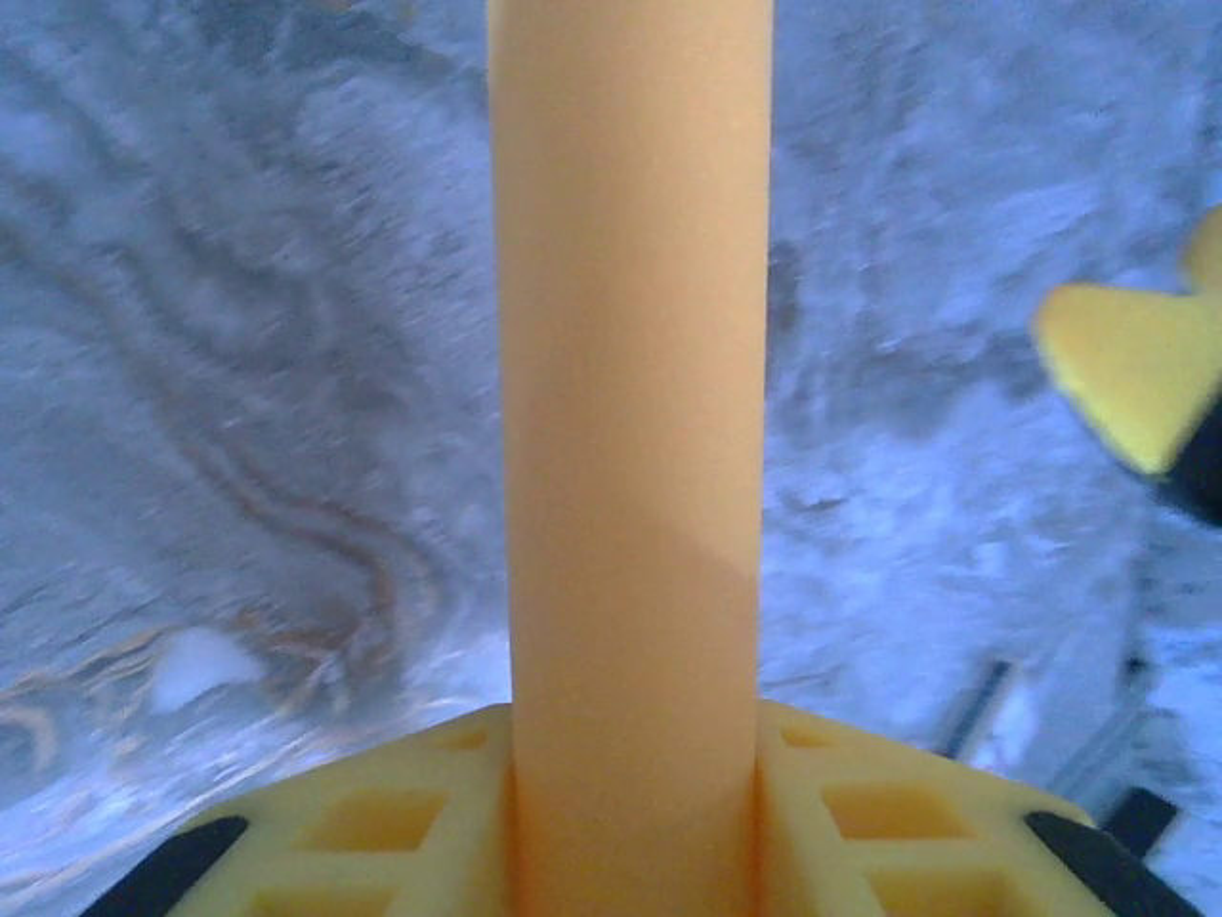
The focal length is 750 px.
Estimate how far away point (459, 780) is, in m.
0.070
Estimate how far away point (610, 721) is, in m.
0.072
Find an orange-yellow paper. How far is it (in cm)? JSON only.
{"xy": [631, 104], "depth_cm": 6.6}
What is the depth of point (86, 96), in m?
0.131
